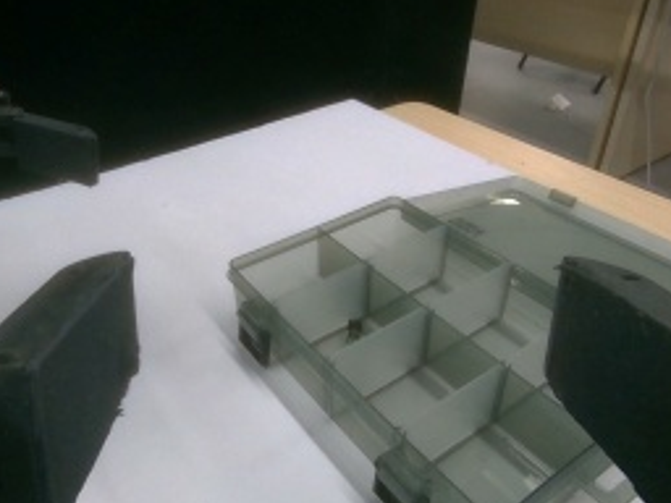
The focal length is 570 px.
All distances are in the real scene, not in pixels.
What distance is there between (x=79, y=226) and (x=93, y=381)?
40.9 cm

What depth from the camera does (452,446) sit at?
272 mm

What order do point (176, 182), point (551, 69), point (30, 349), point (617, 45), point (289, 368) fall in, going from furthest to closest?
point (551, 69) > point (617, 45) > point (176, 182) > point (289, 368) > point (30, 349)

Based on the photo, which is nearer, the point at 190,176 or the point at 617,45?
the point at 190,176

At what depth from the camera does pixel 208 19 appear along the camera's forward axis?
979mm

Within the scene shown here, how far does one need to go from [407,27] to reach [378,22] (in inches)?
3.49

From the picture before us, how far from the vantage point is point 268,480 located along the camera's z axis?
260 millimetres

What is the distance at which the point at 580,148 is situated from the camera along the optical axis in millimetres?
2114

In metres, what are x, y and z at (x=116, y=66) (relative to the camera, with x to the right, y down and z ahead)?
(-0.363, -0.306, 0.913)

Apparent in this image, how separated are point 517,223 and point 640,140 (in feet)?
5.339

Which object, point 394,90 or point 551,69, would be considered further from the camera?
point 551,69

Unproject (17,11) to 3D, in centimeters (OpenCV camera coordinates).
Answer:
(-46.5, -35.1, 79.1)

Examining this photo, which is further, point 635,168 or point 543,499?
point 635,168

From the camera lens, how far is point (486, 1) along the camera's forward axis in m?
1.948

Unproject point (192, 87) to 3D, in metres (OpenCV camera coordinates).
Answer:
(-0.261, -0.298, 1.017)

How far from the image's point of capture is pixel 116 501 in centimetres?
24.8

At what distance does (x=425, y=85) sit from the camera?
141.1 centimetres

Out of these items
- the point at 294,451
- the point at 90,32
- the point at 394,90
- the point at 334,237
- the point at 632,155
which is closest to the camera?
the point at 294,451

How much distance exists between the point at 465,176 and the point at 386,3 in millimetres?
853

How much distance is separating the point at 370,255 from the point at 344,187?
0.110m

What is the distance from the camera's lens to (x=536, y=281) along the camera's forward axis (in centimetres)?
31.7

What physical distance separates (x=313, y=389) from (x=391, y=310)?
6.5cm

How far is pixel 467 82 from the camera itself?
8.793ft
